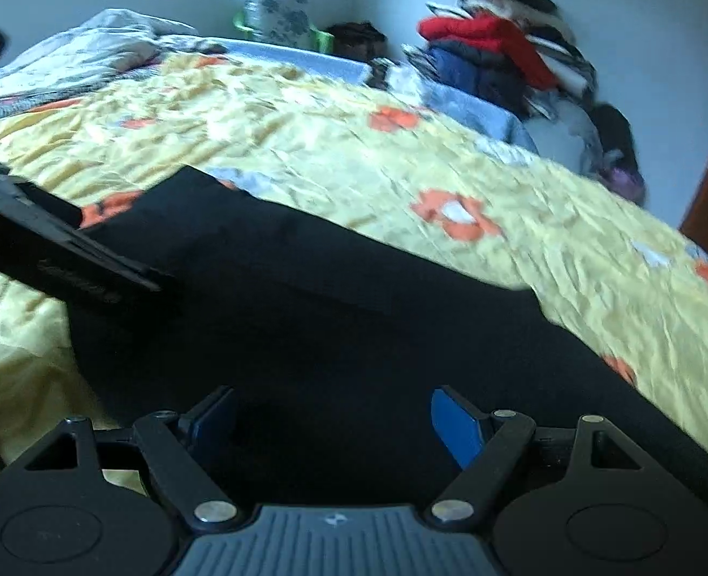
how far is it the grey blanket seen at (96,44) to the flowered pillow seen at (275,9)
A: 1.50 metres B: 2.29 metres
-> A: 1.50 metres
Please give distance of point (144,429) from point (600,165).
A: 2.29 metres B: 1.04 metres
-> A: 2.29 metres
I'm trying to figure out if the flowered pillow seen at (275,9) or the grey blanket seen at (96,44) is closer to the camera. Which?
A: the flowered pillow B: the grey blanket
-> B: the grey blanket
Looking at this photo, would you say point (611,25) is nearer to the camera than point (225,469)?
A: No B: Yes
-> A: No
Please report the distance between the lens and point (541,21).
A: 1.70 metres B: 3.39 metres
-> A: 1.70 metres
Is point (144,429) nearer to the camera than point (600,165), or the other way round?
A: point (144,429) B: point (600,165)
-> A: point (144,429)
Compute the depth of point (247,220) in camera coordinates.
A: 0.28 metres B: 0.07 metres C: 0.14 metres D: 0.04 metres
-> A: 0.28 metres
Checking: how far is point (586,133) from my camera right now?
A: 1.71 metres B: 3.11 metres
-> A: 1.71 metres
